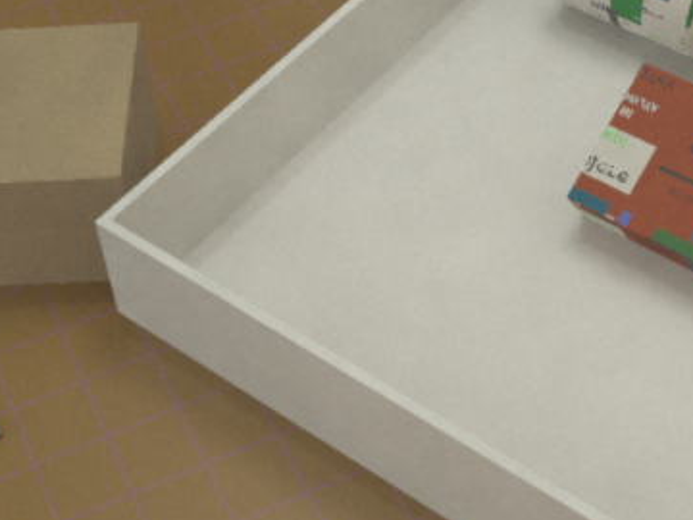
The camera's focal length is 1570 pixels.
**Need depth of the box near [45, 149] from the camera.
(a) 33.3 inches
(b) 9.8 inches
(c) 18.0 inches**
a

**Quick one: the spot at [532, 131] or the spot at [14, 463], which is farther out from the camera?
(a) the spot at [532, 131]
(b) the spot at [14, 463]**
a

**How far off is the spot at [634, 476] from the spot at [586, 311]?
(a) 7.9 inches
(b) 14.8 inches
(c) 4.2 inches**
c

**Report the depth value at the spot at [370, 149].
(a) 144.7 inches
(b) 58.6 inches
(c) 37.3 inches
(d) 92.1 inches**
c

